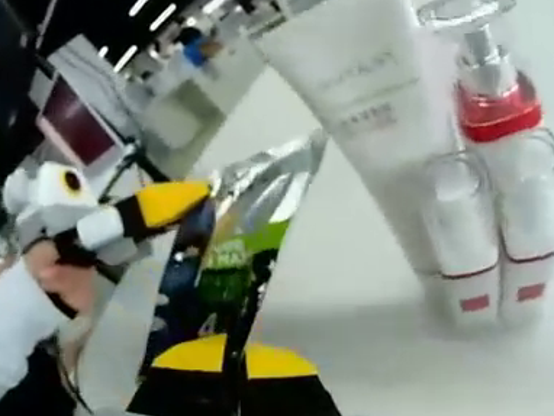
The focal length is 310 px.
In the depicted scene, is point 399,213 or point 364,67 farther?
point 399,213

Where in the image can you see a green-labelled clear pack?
(231,235)

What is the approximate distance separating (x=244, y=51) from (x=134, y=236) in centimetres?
254.3

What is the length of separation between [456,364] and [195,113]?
3.686m

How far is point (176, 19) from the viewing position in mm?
3910

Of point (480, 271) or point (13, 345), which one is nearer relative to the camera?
point (480, 271)

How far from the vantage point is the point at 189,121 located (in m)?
3.483

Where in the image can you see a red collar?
(492, 97)

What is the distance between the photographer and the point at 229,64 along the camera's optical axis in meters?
2.469

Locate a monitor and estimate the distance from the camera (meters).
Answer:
(79, 126), 0.587 meters

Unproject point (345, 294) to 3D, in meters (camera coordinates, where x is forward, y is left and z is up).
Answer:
(0.231, -0.055, -0.068)

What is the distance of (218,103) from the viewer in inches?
111.89

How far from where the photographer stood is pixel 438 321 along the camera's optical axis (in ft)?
0.561

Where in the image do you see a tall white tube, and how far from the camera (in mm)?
(369,83), 99 mm

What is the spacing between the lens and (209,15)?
3.895 meters

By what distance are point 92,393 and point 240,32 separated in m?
2.774

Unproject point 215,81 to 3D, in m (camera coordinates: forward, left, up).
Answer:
(2.649, 0.550, 1.176)

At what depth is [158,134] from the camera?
11.380 feet

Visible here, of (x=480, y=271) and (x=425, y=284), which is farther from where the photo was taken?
(x=425, y=284)

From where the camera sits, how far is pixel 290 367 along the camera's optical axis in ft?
0.287

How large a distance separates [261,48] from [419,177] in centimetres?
8.0
